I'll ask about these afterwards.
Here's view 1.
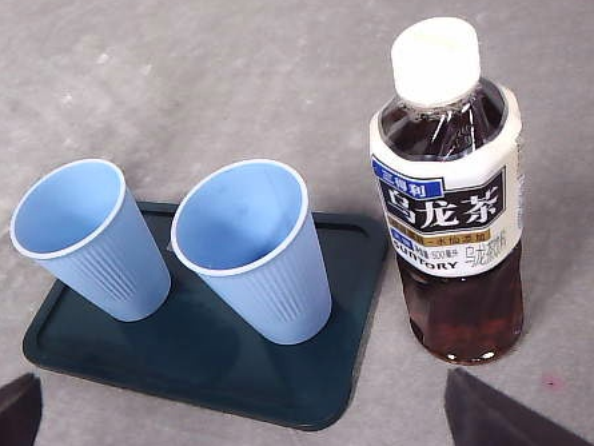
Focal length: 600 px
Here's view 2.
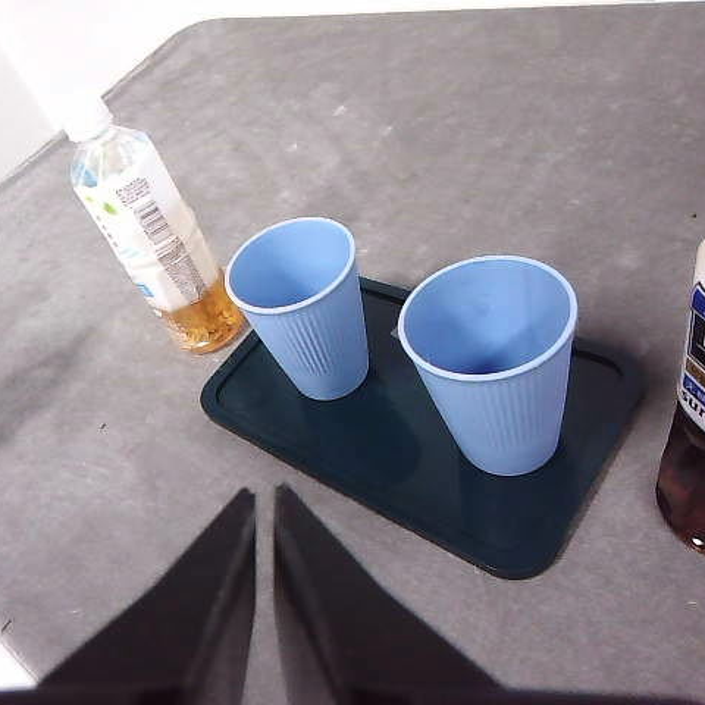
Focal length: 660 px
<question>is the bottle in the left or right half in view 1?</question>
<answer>right</answer>
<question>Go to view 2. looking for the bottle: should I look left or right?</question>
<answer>left</answer>
